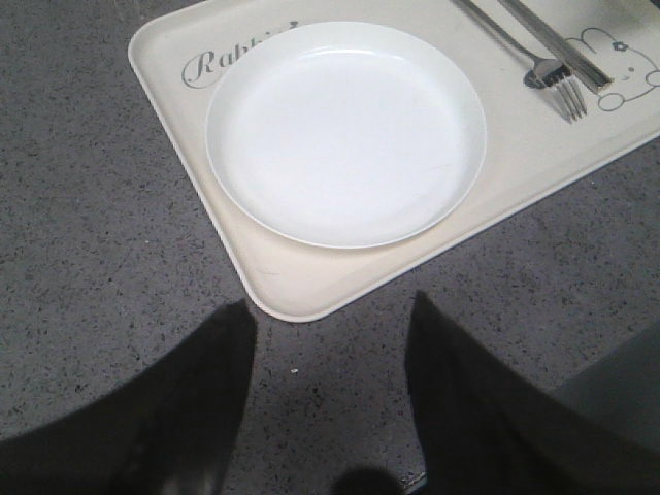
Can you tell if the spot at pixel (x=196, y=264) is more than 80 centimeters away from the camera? no
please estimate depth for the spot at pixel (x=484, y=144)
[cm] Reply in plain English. 33.0 centimeters, roughly.
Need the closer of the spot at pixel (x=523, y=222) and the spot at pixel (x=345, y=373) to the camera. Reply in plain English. The spot at pixel (x=345, y=373), by the look of it.
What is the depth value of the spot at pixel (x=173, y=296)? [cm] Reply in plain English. Maybe 30.1 centimeters.
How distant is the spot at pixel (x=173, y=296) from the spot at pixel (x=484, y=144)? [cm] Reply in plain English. Close to 21.7 centimeters.
